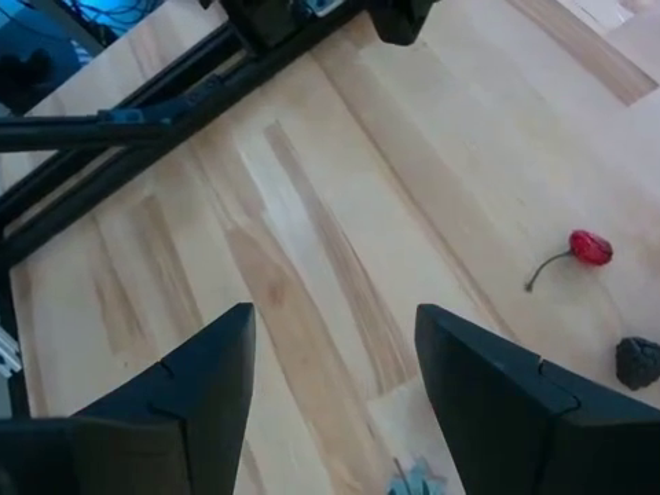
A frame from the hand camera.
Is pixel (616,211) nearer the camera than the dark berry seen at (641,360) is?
No
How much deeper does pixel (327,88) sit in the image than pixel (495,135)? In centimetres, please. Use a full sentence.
The difference in camera distance, pixel (327,88) minus pixel (495,135), is 6.0 cm.
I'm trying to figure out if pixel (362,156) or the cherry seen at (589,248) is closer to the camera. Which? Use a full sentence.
Of pixel (362,156) and the cherry seen at (589,248), the shallower in depth is the cherry seen at (589,248).
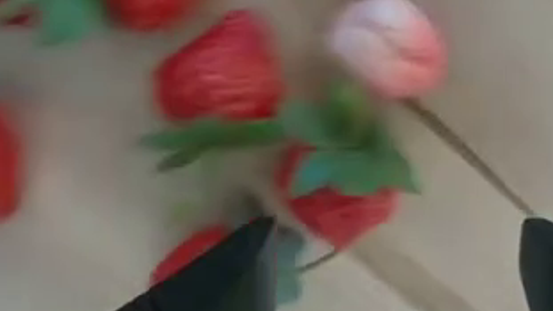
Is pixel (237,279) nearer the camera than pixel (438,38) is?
Yes
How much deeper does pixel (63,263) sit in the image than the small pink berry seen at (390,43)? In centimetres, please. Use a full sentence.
The difference in camera distance, pixel (63,263) minus the small pink berry seen at (390,43), is 4.9 cm.
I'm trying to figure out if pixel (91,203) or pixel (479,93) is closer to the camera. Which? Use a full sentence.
Of pixel (91,203) and pixel (479,93), the shallower in depth is pixel (479,93).
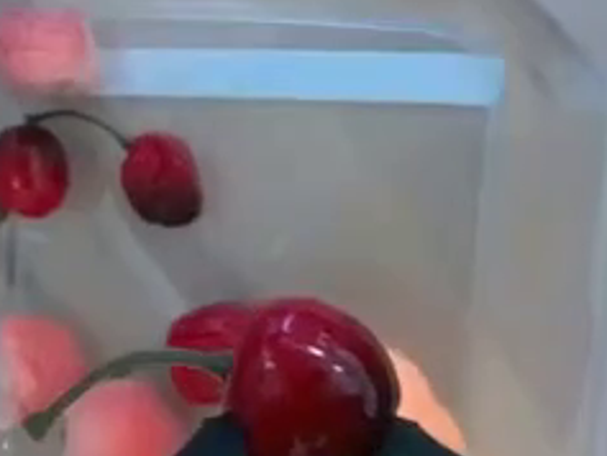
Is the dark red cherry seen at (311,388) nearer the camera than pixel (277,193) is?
Yes
